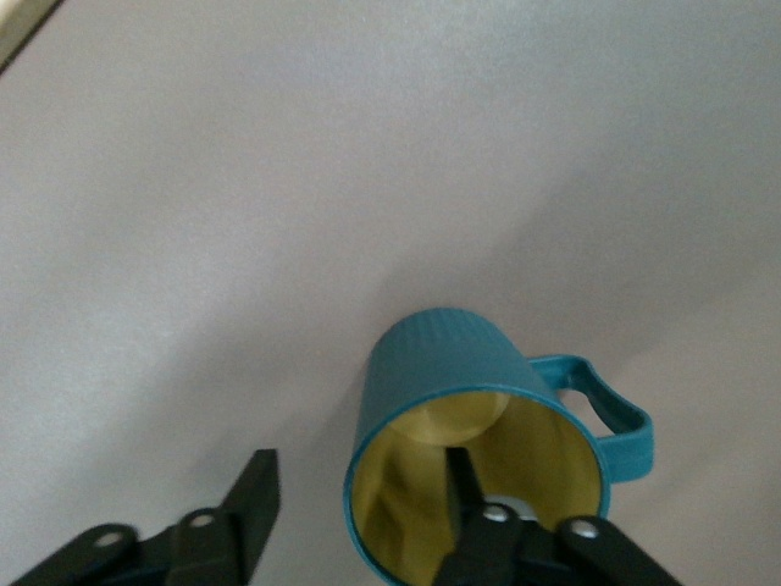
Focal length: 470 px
To point directly at the mug at (448, 381), which way does the arm need to shift in the wrist camera view, upward or downward?
Answer:
That's a move up.
From the jaws, how far left or right is the mug at (448, 381), in m?
Answer:
It comes to 0.027 m right.
